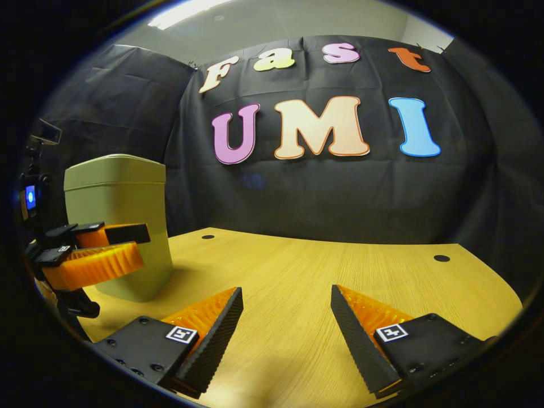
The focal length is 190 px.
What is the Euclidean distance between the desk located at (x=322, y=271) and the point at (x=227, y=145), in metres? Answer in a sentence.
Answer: The desk located at (x=322, y=271) and the point at (x=227, y=145) sit about 0.737 meters from each other.
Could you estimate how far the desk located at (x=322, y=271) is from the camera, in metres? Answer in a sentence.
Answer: The range from the camera to the desk located at (x=322, y=271) is 0.394 meters.
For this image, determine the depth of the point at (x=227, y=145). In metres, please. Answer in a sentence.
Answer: The point at (x=227, y=145) appears at a camera distance of 0.812 meters.
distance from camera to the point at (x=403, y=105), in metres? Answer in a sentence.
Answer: The point at (x=403, y=105) sits 0.427 meters from the camera.
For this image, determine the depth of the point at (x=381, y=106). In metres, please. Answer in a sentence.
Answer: The photo places the point at (x=381, y=106) at a depth of 0.471 meters.
